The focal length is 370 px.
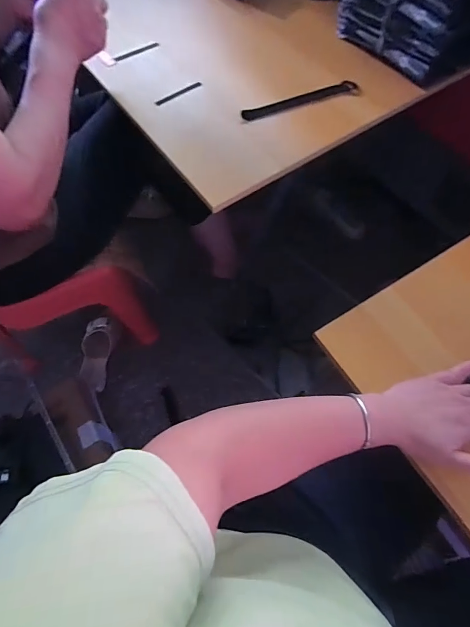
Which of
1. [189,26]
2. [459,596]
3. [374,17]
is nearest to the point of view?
[459,596]

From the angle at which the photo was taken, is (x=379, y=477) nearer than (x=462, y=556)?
No

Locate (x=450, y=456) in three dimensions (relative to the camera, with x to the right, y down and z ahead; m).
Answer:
(0.210, 0.140, 0.360)

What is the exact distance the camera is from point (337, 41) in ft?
2.316

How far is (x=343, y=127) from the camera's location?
588mm

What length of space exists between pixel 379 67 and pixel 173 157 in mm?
413

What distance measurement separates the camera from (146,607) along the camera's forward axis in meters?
0.140

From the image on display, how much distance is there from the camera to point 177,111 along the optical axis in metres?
0.605

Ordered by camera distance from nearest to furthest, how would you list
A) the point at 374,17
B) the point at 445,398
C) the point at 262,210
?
the point at 445,398 < the point at 374,17 < the point at 262,210

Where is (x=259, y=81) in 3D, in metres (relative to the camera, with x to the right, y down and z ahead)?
(0.042, -0.395, 0.634)

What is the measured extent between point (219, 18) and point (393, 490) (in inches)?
35.54

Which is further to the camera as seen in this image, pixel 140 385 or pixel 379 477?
pixel 140 385

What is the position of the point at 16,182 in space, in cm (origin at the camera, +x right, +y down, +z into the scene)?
(-25.8, -15.5, 43.8)

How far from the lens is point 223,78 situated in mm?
643

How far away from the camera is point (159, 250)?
2.839ft

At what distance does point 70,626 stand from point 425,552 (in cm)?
49.1

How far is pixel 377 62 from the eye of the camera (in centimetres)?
66.1

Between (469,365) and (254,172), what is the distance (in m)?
0.369

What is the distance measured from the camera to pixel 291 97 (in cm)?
62.0

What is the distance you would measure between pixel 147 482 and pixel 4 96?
555mm

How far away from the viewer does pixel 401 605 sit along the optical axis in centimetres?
45.6

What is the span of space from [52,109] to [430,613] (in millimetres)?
793

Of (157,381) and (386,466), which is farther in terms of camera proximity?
(157,381)
